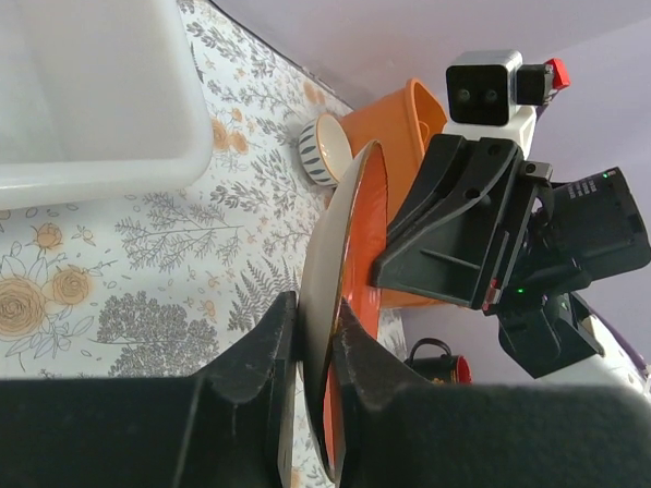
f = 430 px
1. What depth would a depth sensor at the camera report for the spot at (564, 37), in m?
0.791 m
2. is the spot at (593, 273) closer than 0.2 m to the camera
No
3. In this picture, how far from the camera is the spot at (268, 132), in m?
0.595 m
4. If you measured from the camera, would the spot at (147, 325) or the spot at (503, 242) be closer?
The spot at (503, 242)
5. The spot at (346, 480) — depth, in m?
0.068 m
6. How far is the spot at (224, 135) from where the picture was taken, in m?
0.506 m
7. Please estimate how far the spot at (147, 325) lies from the spot at (564, 37). Give it in m.
0.857 m
